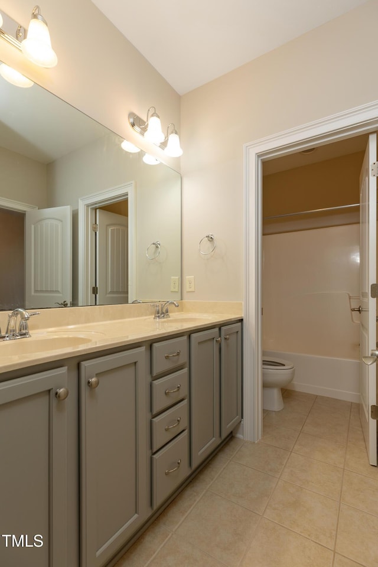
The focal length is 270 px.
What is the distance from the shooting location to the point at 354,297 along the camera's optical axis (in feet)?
8.87

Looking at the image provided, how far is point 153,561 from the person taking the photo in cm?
100

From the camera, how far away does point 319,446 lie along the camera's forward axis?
1.75m

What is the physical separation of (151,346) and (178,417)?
15.6 inches

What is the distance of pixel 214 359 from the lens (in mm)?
1537

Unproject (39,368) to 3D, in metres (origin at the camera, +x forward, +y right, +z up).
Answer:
(0.74, -0.41, -0.23)

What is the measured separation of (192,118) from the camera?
2.17 metres

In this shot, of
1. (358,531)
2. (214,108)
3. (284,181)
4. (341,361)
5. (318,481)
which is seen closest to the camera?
(358,531)

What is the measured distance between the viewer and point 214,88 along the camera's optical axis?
2061mm

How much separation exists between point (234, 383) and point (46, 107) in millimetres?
1847

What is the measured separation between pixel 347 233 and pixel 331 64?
1.59 meters

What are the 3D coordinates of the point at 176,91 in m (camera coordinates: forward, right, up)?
(2.20, -0.10, 1.56)

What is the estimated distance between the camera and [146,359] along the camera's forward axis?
42.6 inches

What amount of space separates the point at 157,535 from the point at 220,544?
26 centimetres

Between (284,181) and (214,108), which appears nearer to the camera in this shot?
(214,108)

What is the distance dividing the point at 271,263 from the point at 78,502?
2858 millimetres

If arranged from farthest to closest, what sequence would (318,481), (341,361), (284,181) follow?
1. (284,181)
2. (341,361)
3. (318,481)

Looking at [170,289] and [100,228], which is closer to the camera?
[100,228]

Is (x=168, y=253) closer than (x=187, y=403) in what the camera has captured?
No

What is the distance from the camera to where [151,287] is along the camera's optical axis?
1.97 meters

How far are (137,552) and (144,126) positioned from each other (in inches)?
89.8

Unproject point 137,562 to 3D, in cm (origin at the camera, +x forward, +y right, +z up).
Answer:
(100, -19, -103)

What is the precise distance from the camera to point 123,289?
1.74m
